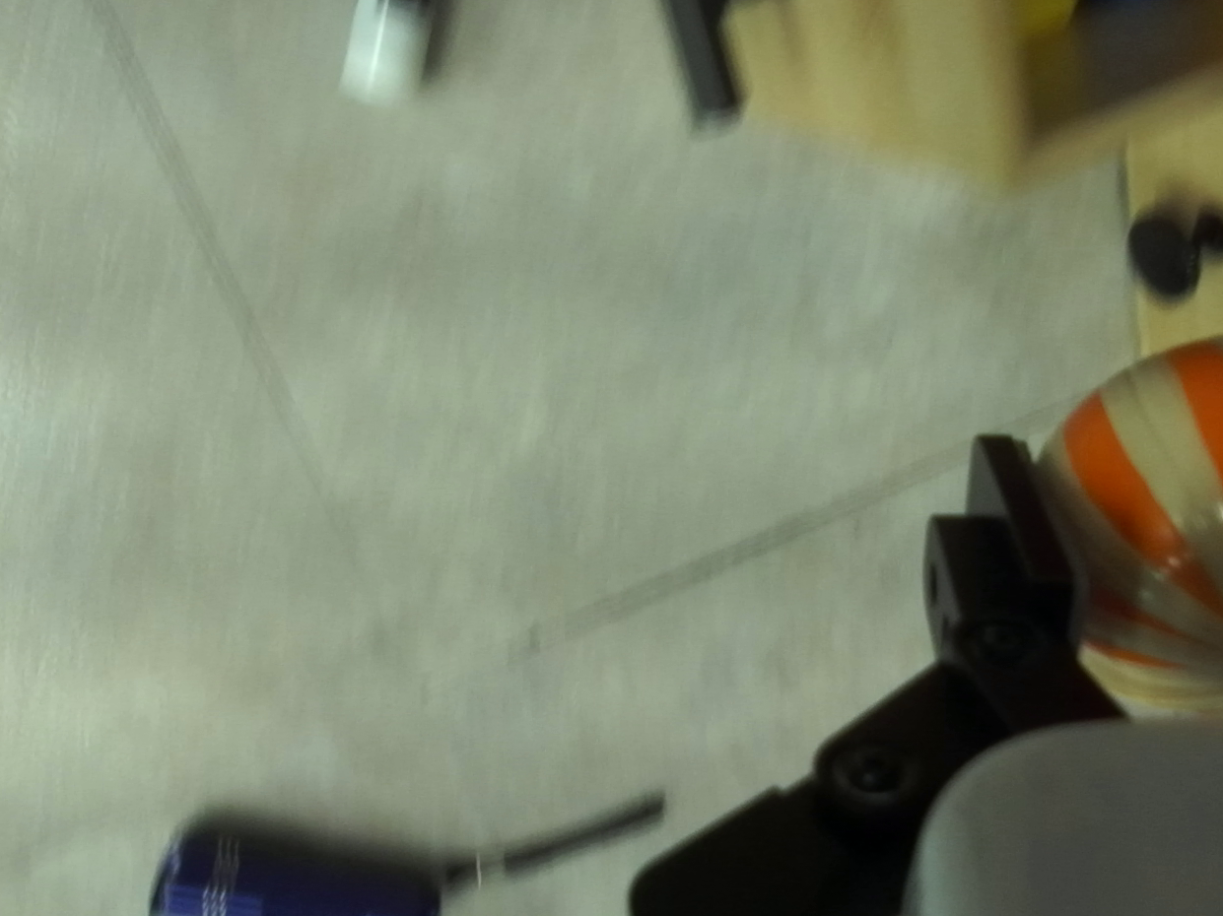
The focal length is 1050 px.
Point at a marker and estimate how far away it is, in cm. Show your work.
Position in the image: (384, 72)
Endpoints: (356, 11), (432, 25)
Span in pixels = √((432 − 356)² + (25 − 11)²) = 77 px
True span ≈ 1.8 cm
Depth = focal length × true span ÷ span in pixels = 1050 × 1.8 ÷ 77 = 24.5 cm
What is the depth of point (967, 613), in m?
0.12
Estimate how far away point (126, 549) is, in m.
0.30
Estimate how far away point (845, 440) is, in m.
0.38
